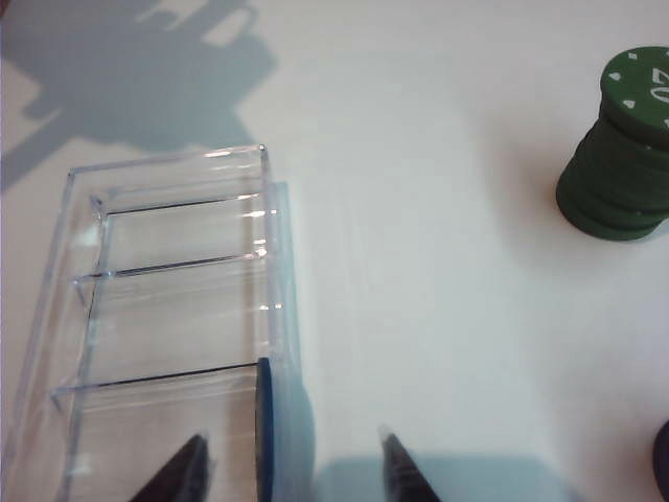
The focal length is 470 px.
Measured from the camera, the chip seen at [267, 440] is 0.129 metres away.
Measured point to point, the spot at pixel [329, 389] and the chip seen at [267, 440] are 0.030 metres apart.
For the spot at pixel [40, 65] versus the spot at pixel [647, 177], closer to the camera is the spot at pixel [647, 177].
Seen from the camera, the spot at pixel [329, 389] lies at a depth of 0.154 metres.
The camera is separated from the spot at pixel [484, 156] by 0.200 metres.
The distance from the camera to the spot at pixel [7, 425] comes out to 0.153 metres.
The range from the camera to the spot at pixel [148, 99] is 0.231 metres.
